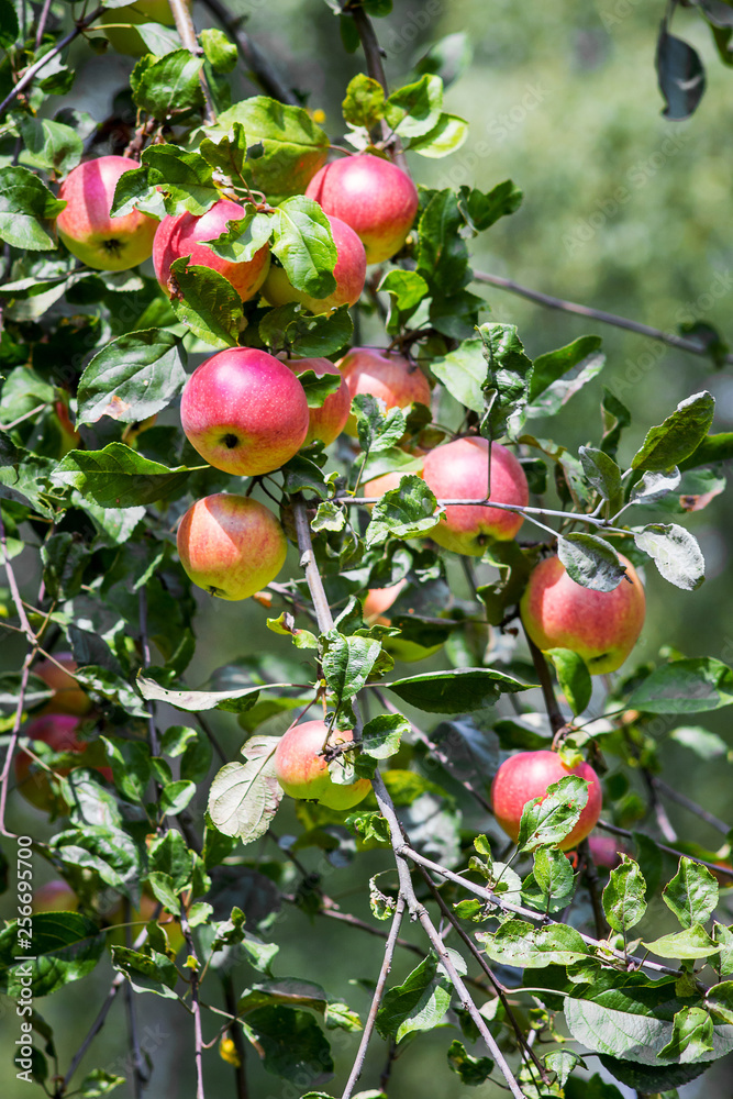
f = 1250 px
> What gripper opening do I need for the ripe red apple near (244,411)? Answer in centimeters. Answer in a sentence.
To grasp the ripe red apple near (244,411), the gripper must open about 6.7cm.
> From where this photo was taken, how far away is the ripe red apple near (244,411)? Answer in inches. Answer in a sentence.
The estimated depth of the ripe red apple near (244,411) from the camera is 26.1in.
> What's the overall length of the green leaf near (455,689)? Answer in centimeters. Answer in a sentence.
In real life, the green leaf near (455,689) is about 7.7cm long.
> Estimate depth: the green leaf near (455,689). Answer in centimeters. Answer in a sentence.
From the lens, the green leaf near (455,689) is about 66.7cm away.
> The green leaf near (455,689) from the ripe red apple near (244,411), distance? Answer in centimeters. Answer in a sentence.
The estimated distance from the ripe red apple near (244,411) to the green leaf near (455,689) is 18.5cm.
